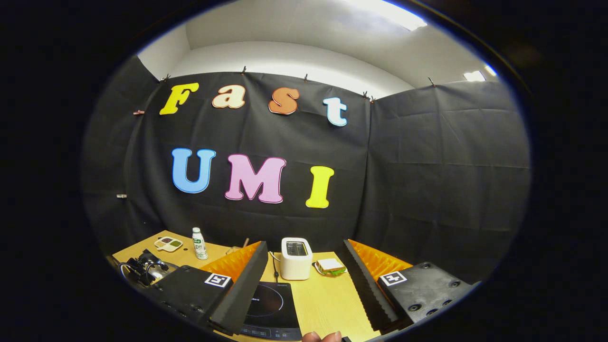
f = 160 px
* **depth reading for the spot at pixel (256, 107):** 97 cm
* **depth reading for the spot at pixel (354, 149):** 114 cm
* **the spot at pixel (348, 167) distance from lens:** 111 cm
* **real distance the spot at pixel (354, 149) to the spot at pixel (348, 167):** 18 cm
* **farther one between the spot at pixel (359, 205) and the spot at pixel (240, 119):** The spot at pixel (359, 205)
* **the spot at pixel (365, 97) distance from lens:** 127 cm
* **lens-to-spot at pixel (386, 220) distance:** 91 cm
